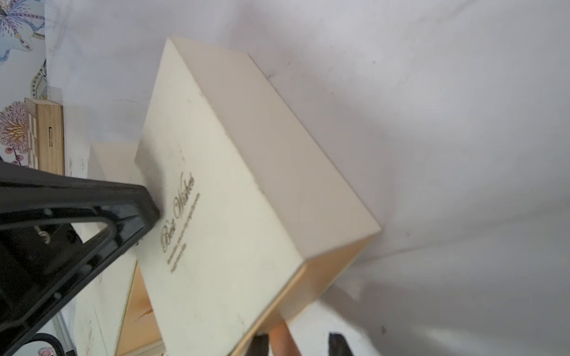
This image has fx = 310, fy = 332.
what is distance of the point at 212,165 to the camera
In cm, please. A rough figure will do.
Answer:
9 centimeters
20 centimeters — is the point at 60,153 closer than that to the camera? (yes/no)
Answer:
no
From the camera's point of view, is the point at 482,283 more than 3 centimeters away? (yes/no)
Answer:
yes
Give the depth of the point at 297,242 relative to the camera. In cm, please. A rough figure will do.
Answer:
7 centimeters
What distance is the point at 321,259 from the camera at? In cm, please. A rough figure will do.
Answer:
8 centimeters
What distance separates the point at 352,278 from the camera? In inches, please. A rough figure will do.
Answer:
4 inches
